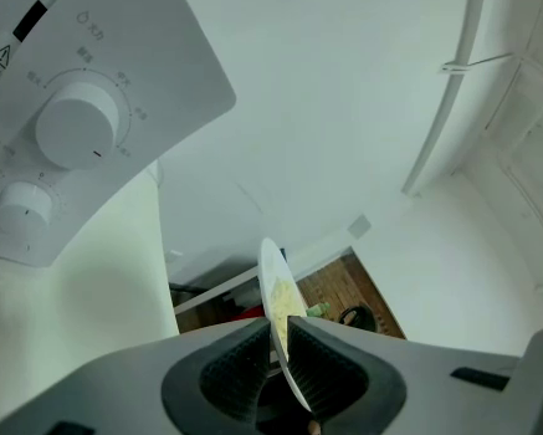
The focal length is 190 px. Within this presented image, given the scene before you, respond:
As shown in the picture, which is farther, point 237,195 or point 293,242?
point 293,242

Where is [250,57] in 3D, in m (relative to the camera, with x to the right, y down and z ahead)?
(-0.059, -0.421, 0.413)

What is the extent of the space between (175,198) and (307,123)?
22.83 inches

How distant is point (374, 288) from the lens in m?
1.633

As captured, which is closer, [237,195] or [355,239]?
[237,195]

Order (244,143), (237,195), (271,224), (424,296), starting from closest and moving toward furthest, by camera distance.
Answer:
1. (244,143)
2. (237,195)
3. (271,224)
4. (424,296)

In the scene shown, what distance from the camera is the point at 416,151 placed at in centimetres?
112.8

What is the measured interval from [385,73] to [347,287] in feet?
5.757

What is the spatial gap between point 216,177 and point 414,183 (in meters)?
1.786

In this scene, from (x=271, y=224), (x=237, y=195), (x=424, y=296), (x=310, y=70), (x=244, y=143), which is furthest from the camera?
(x=424, y=296)

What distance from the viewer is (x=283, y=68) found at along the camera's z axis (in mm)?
472

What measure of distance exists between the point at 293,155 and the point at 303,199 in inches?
13.33

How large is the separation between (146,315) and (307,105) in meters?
0.735

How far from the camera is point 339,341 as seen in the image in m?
0.072

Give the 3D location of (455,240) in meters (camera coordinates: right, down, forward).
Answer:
(1.977, 0.231, 1.514)

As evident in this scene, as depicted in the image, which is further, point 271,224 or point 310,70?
point 271,224

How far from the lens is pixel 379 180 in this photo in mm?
1263

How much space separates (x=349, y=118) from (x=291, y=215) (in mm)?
637

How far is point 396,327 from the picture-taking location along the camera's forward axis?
1.424 meters

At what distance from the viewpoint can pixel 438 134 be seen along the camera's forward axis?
1.002 metres

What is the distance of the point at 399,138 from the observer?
939mm

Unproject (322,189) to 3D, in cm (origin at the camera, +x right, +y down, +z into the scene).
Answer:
(29.3, -16.3, 105.8)

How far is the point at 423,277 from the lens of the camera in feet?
4.896
